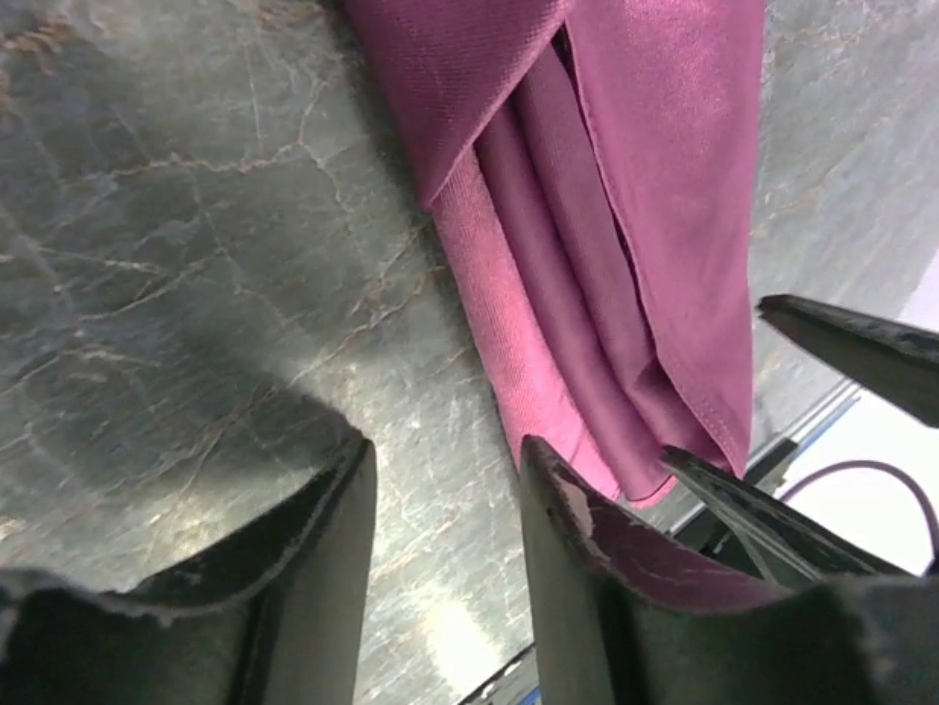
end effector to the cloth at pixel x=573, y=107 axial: 0.032 metres
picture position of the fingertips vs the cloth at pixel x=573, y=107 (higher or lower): Lower
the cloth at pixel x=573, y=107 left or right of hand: Right
